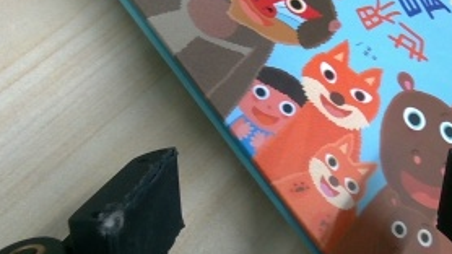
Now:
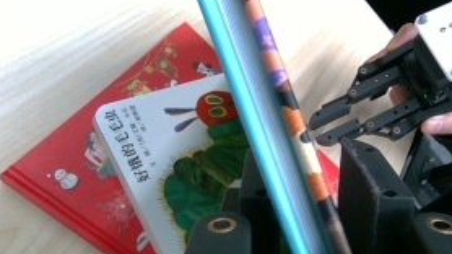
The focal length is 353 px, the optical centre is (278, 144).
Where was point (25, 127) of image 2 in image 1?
out of view
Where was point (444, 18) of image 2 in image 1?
out of view
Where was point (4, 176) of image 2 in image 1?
out of view
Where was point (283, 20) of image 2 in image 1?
out of view
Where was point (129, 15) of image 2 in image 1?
out of view
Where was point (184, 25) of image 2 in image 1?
out of view
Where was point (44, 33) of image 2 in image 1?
out of view
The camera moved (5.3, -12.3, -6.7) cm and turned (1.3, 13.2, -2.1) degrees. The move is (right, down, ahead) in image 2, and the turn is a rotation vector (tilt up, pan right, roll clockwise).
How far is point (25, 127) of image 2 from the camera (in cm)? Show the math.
In image 1: out of view, so can't triangulate
Depth by eye ≈ 21.5 cm
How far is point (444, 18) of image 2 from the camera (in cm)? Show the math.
In image 1: out of view, so can't triangulate
Depth by eye ≈ 25.6 cm
